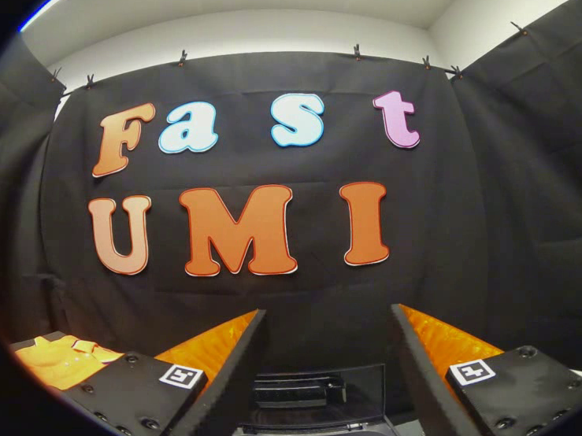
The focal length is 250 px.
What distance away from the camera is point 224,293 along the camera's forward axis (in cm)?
79.5

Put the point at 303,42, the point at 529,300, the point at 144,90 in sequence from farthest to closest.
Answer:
the point at 303,42
the point at 144,90
the point at 529,300

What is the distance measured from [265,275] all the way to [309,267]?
15.0 centimetres

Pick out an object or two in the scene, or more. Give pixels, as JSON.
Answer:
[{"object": "yellow garment", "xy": [60, 360]}]

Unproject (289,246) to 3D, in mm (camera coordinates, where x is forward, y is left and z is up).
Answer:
(817, 7, -106)

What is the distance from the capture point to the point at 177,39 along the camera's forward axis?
111.5cm

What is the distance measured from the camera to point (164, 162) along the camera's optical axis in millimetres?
826

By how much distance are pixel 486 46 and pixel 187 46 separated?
193.4 cm

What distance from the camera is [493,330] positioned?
714mm

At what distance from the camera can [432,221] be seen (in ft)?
2.78

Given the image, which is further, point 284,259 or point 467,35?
point 467,35

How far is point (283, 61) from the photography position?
0.89 m

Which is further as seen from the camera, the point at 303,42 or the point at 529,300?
the point at 303,42

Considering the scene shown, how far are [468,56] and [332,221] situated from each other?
1632 mm

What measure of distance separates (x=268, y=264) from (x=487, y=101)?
118.0 cm

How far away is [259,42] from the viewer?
1190mm

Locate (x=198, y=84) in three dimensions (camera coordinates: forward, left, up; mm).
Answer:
(869, 414, 620)

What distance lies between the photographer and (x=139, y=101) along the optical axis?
844 millimetres
